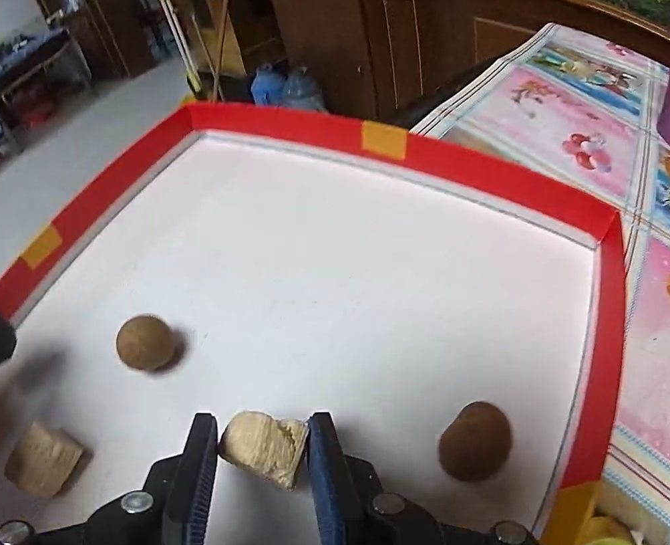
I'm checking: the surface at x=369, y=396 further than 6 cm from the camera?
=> Yes.
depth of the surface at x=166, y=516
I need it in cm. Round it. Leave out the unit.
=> 7
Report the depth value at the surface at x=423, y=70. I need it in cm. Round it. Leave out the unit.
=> 133
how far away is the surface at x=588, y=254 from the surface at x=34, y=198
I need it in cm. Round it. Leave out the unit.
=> 254
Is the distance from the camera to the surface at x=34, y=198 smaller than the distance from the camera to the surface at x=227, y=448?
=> No.
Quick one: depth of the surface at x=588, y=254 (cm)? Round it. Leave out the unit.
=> 18
